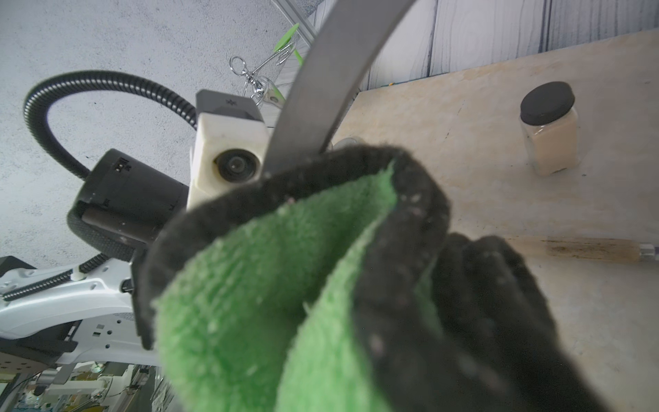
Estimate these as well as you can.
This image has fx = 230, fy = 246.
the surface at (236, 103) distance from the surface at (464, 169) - 397 millimeters
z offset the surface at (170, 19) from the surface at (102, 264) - 273 millimeters
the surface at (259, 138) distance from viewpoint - 94 millimeters
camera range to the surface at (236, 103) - 95 millimeters
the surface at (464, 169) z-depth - 385 millimeters
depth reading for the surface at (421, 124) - 499 millimeters
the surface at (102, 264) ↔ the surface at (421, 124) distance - 561 millimeters
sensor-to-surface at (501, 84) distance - 403 millimeters
